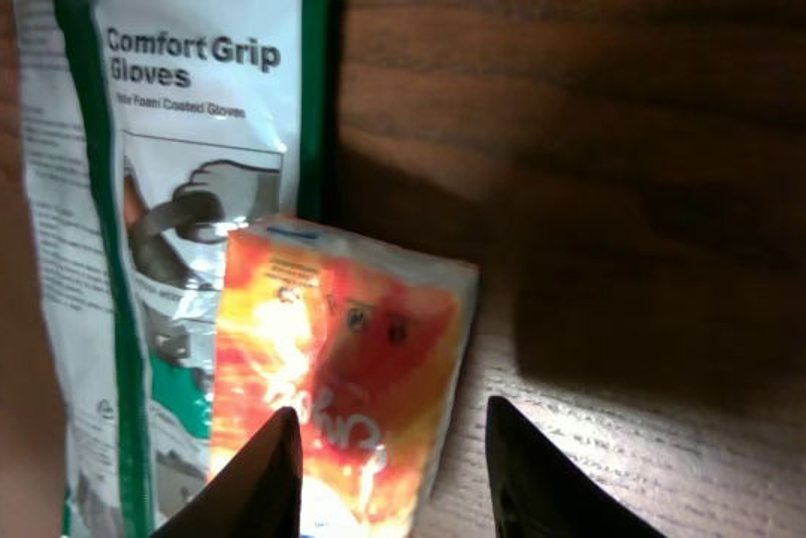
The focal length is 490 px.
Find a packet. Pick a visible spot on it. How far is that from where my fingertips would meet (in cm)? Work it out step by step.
Where the fingertips would meet: pixel (381, 444), depth ≈ 9.5 cm
Packet: pixel (345, 316), depth ≈ 9.2 cm
Ahead = object depth - fingertip depth = 9.2 - 9.5 = -0.3 cm
Right of the fingertips ≈ -0.7 cm
Down from the fingertips ≈ -2.6 cm
Straight-line distance = sqrt(ahead^2 + right^2 + down^2) = sqrt((-0.3)^2 + (-0.7)^2 + (-2.6)^2) = 2.7 cm
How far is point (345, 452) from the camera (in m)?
0.10
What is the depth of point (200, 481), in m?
0.15
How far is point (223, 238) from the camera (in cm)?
12.1
